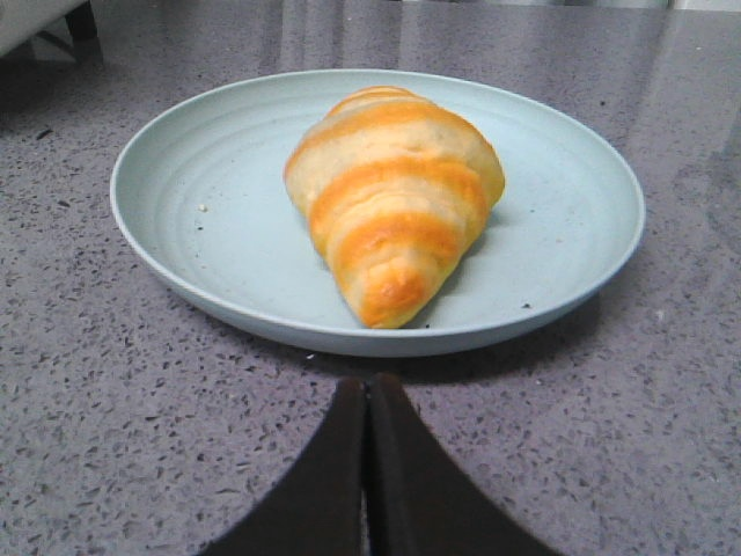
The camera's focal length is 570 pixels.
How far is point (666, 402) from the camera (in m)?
0.169
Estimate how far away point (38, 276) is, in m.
0.203
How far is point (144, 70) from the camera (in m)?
0.365
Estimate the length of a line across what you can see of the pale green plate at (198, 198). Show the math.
Real span ≈ 17.9 cm
Edge pixels: (114, 213), (645, 213)
Apparent span = 645 - 114 = 531 px
